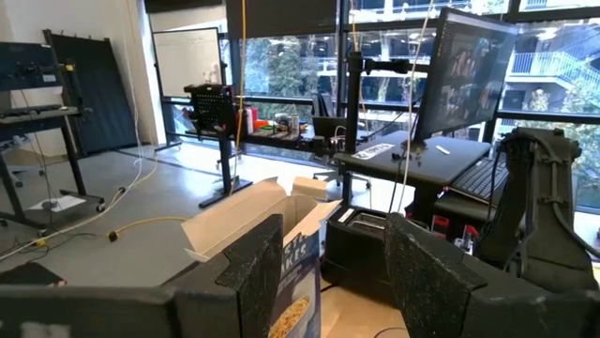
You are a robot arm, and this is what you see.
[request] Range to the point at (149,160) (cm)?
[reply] The point at (149,160) sits about 421.9 cm away.
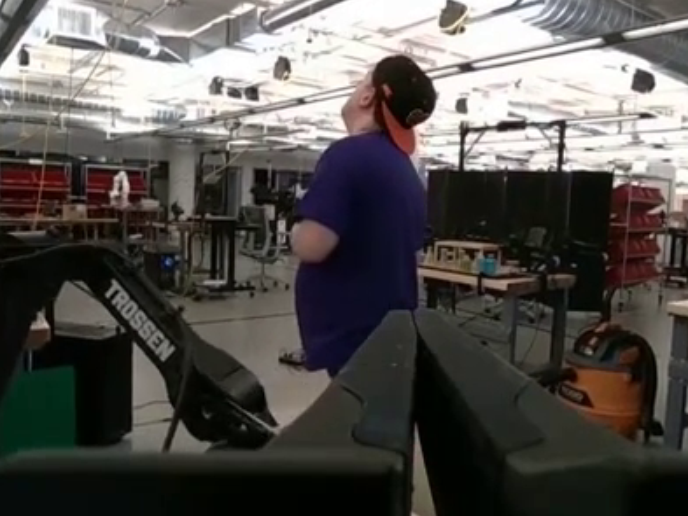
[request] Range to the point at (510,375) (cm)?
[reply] The point at (510,375) sits about 7.6 cm away.
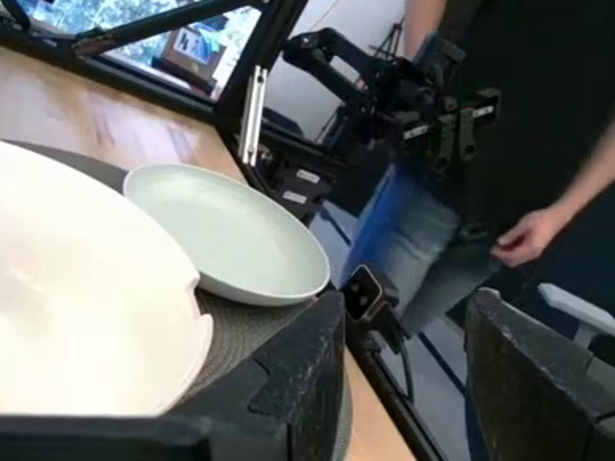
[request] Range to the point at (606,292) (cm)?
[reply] The point at (606,292) sits about 170.9 cm away.
